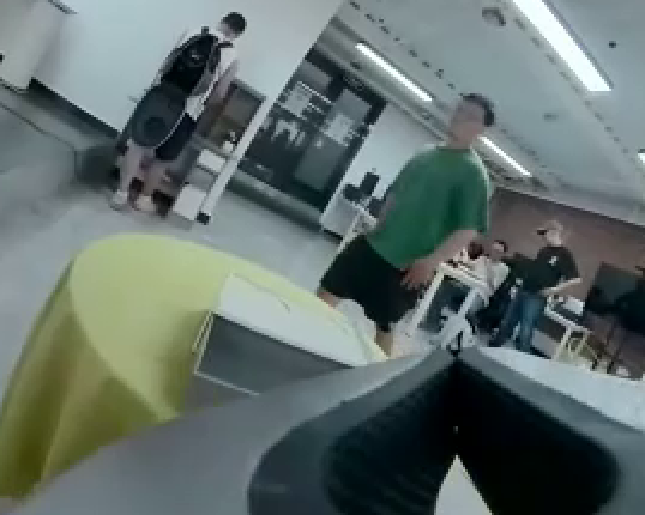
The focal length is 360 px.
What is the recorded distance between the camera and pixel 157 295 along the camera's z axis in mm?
605

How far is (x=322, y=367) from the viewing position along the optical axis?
21.43 inches

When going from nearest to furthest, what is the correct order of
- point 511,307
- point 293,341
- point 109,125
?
point 293,341
point 109,125
point 511,307

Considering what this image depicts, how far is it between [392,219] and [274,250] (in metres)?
2.392

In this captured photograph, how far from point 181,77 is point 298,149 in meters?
2.462

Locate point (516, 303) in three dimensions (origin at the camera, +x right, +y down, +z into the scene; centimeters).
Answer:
(208.5, 58.8, 366.7)

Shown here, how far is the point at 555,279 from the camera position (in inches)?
134.76

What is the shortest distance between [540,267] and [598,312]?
1.584 m

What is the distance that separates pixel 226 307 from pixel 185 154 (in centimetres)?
294.6

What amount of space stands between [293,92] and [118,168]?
2.455 metres

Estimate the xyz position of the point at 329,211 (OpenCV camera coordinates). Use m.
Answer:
(0.087, -0.624, 5.113)

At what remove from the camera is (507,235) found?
16.128ft

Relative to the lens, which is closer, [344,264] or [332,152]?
[344,264]

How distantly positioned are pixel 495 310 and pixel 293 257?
232.6 centimetres

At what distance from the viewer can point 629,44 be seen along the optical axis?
1.673 meters

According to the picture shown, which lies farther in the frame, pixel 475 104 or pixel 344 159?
pixel 344 159

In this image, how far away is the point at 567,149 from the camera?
400.6 centimetres

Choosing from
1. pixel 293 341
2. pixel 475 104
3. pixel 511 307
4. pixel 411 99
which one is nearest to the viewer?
pixel 293 341

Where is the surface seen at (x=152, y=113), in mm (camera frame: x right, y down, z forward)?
(-1258, -949, 2501)

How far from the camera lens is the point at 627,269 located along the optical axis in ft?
12.584

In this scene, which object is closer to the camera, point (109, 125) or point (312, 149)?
point (109, 125)

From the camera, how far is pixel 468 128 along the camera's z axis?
1.493 meters

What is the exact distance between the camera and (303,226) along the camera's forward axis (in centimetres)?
528.7
